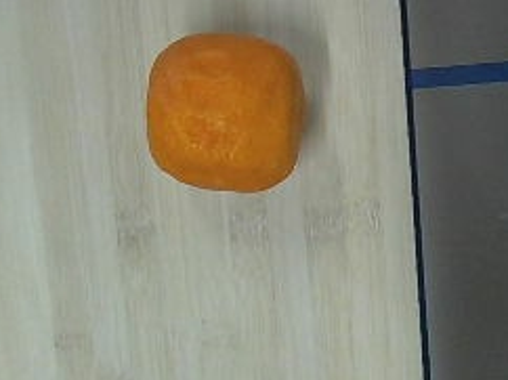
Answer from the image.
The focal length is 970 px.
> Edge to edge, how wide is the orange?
7.0 centimetres
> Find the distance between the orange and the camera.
41.7 centimetres
